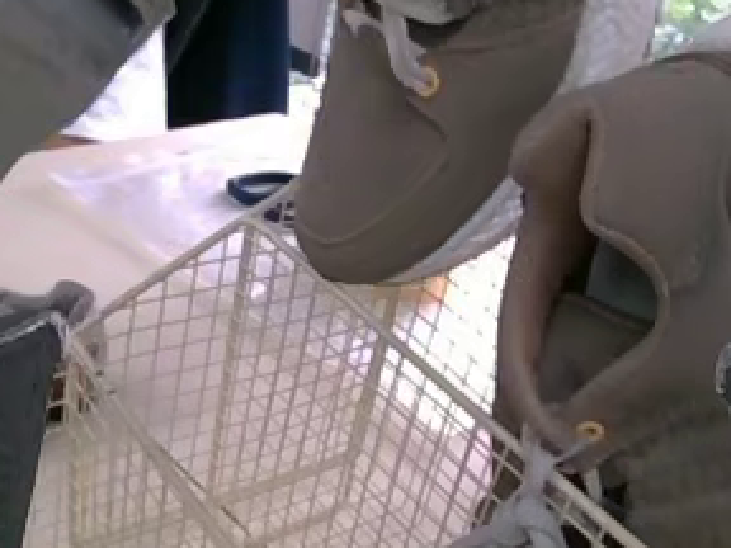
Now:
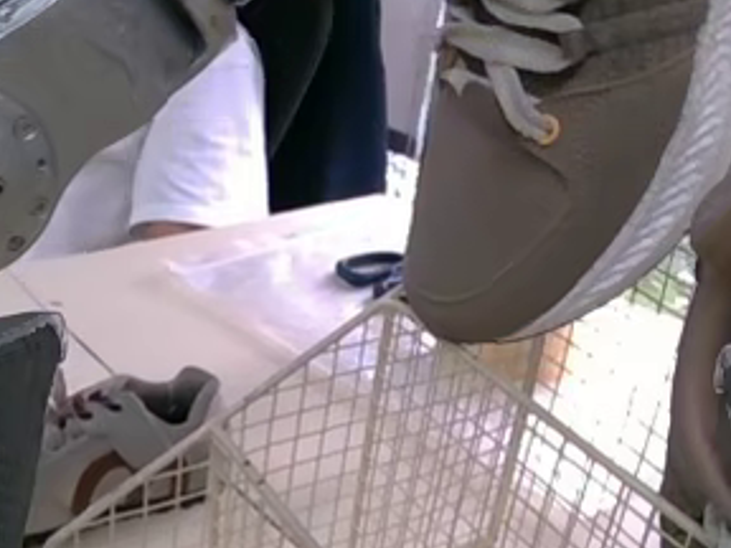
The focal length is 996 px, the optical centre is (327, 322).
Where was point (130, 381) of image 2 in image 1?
[4, 294]
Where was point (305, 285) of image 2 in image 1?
[195, 202]
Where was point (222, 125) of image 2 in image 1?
hidden
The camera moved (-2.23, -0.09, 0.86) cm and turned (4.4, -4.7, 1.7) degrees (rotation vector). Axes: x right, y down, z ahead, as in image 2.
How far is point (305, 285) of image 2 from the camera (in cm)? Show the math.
Match in image 1: (195, 202)
Lens distortion: small
With the camera's turn undone = (195, 202) rotated by (-4.4, 4.7, -1.7) degrees = (276, 282)
Shift in x = 276 - 305 = -29 px
Pixels from centre = 276 - 327 = -51 px
Depth = (focal length * move right - pixels from centre * move ahead) / shift = (996 * (-2.23) - (-51) * 0.86) / (-29) = (-2221.08 - (-43.86)) / (-29) = -2177.22 / (-29) = 75.1 cm
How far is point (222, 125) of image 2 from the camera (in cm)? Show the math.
Match in image 1: hidden, so can't triangulate
Depth: about 90.9 cm
